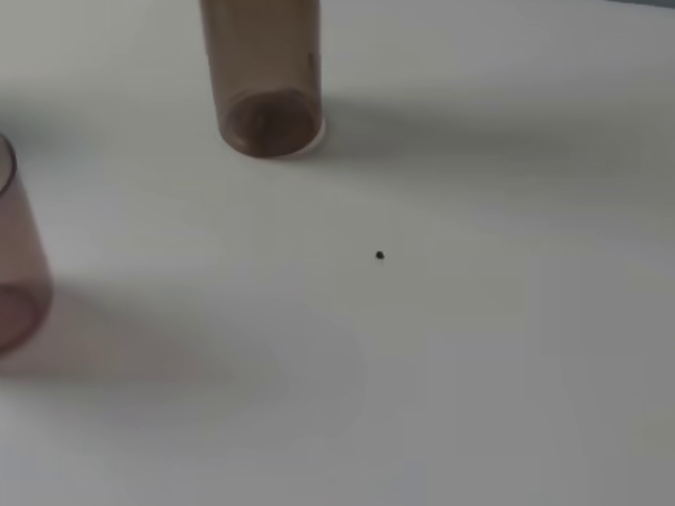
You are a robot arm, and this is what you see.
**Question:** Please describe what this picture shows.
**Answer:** The picture shows a pale, smooth surface bearing a brown translucent cup-like vessel near the top, a pinkish translucent one cut off at the left edge, and a small dark speck near the centre.

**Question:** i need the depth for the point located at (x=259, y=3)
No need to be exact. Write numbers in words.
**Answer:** forty-eight centimetres

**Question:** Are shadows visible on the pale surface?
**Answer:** Yes, shadows are visible.

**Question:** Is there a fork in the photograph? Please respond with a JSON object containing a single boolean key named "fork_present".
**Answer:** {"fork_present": false}

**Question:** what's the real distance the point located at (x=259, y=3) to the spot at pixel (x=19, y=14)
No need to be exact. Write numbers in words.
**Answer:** twenty-five centimetres

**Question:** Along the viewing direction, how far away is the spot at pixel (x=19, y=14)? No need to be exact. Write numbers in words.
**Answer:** sixty-five centimetres

